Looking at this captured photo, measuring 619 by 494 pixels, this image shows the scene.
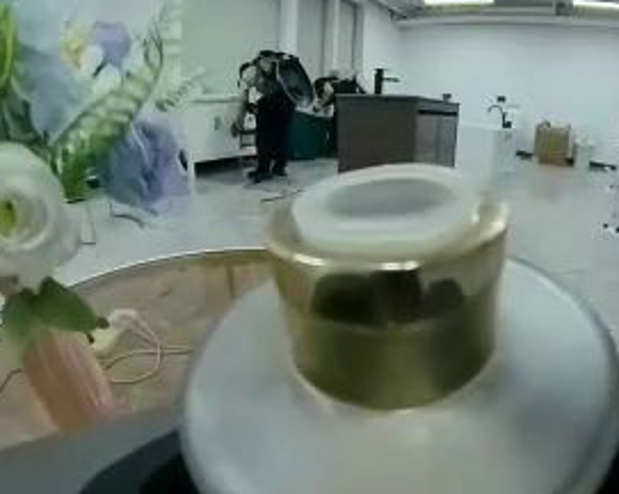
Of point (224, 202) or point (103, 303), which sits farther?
point (224, 202)

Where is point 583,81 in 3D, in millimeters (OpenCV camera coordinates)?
(4323, -2706, 4062)

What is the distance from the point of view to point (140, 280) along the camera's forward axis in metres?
0.53

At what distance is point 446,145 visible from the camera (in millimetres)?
1937

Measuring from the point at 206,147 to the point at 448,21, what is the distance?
474.5 centimetres

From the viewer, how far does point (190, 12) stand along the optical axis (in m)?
3.20

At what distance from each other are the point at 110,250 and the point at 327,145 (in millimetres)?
3305

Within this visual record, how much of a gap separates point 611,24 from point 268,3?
16.796 feet

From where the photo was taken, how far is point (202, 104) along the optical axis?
10.188 feet

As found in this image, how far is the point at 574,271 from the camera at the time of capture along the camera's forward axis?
4.268ft

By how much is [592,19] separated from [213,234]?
6.07 meters

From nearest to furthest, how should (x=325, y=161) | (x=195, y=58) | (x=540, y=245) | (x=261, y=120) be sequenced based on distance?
(x=540, y=245) < (x=261, y=120) < (x=195, y=58) < (x=325, y=161)

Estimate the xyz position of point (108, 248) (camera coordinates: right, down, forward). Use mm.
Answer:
(-1045, 16, 1753)

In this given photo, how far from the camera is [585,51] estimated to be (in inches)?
152.14

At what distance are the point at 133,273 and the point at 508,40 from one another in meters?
6.41

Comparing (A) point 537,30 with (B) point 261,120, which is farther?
(A) point 537,30

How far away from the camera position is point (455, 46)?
16.875ft

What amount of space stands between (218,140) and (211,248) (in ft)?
6.56

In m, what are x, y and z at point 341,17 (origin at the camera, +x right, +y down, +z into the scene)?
(0.370, -3.663, 4.858)

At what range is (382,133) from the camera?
164.2cm

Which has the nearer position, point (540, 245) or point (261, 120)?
point (540, 245)

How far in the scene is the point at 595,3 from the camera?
117.70 inches

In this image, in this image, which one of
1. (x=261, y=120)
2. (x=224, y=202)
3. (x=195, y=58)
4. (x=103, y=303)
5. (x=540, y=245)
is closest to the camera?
(x=103, y=303)
